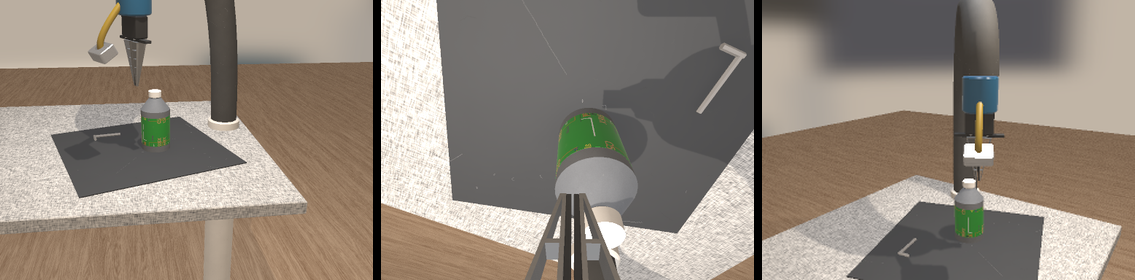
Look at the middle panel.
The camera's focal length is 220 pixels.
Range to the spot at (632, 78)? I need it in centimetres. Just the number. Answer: 23.4
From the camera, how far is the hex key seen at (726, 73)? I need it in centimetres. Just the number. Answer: 22.6
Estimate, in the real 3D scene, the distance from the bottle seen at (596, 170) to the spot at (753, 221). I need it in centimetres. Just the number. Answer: 35.8
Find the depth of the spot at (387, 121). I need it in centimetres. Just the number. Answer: 26.4
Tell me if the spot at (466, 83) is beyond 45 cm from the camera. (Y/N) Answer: N
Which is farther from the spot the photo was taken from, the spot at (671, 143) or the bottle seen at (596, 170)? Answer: spot at (671, 143)
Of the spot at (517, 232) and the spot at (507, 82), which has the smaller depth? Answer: spot at (507, 82)
